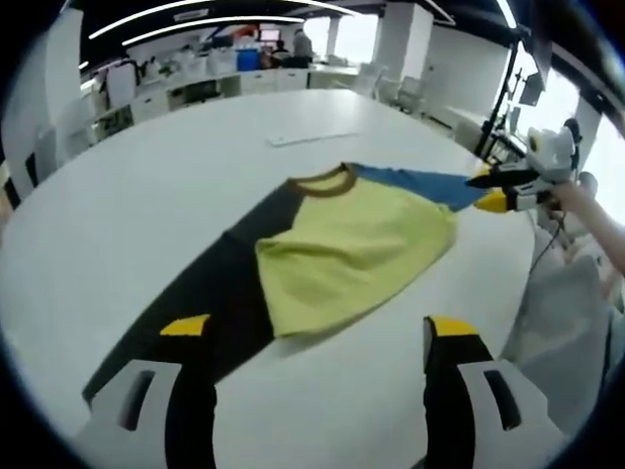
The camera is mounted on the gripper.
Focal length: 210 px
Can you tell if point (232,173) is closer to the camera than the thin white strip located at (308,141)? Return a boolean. True
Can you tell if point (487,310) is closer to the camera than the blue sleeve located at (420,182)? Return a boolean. True
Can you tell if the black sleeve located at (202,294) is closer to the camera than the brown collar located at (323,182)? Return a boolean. True
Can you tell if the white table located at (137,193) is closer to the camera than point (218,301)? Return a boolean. False
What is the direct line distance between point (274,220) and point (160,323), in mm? Best guess: 204 millimetres.
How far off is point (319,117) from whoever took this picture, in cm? It's about 62.1 centimetres away.
